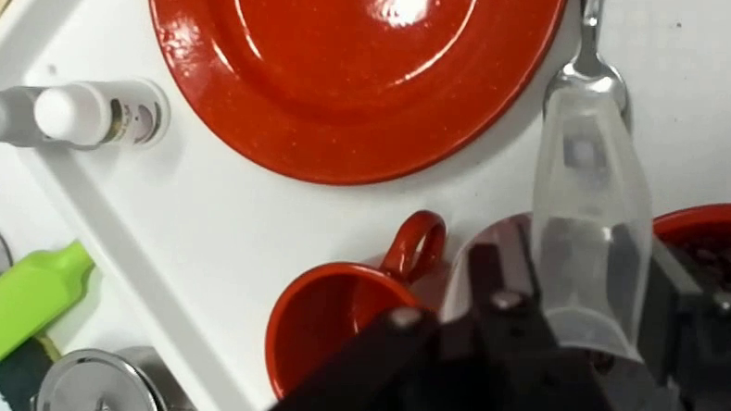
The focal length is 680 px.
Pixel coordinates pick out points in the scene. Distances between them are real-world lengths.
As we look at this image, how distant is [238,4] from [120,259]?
0.591ft

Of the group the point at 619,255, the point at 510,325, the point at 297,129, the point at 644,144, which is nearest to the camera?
the point at 510,325

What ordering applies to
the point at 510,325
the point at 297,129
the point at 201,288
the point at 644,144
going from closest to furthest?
the point at 510,325 → the point at 644,144 → the point at 297,129 → the point at 201,288

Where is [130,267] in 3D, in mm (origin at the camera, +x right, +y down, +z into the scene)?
(-150, 40, 459)

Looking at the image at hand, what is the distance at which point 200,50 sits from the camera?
41.9cm

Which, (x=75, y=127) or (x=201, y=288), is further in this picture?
(x=201, y=288)

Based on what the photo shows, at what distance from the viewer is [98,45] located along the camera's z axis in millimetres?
475

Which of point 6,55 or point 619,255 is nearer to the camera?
point 619,255

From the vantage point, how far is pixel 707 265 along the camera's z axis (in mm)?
300

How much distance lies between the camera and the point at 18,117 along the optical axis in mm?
411

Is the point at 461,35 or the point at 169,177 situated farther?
the point at 169,177

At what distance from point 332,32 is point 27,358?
1.033ft

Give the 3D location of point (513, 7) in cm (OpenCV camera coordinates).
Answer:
(7.6, -10.2, 34.3)

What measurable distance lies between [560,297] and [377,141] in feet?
0.770

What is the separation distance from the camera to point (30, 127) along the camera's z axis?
0.417m

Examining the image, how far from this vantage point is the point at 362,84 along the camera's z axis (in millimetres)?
389

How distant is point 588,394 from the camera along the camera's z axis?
0.093 m

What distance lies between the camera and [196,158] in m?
0.449

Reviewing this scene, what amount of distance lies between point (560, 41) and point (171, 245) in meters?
0.279

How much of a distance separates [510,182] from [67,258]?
29.9 centimetres

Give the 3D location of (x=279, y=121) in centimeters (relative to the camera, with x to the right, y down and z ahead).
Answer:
(-4.9, -4.9, 40.1)

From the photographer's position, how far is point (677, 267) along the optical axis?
134 mm
